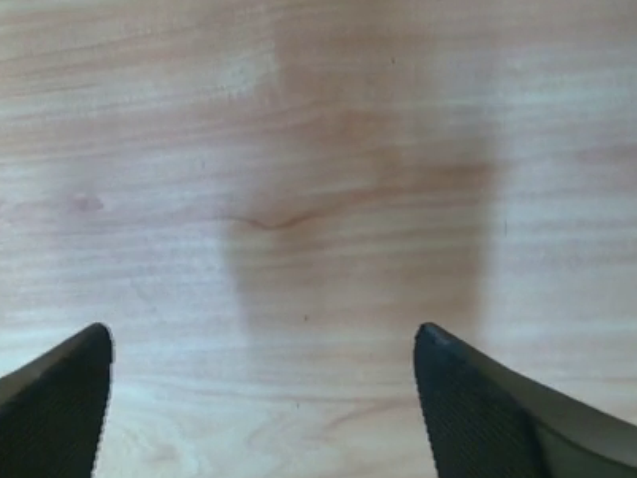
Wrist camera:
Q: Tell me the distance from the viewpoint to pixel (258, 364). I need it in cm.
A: 19.8 cm
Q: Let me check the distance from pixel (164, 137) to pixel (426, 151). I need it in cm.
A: 7.8 cm
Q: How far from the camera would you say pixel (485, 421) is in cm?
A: 10.4 cm
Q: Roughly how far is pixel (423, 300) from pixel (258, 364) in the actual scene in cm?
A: 5.6 cm
